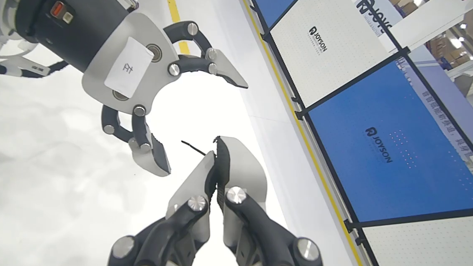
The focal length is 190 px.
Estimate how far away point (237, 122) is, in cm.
54.0
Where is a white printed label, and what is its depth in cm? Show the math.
Position in the image: (134, 59)
Endpoints: (117, 91), (142, 44)
Size in pixels = √((142 − 117)² + (91 − 44)²) = 53 px
True size ≈ 4.0 cm
Depth = focal length × true size ÷ size in pixels = 190 × 4.0 ÷ 53 = 14.3 cm
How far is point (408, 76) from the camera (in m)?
1.492
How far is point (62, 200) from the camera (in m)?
0.266
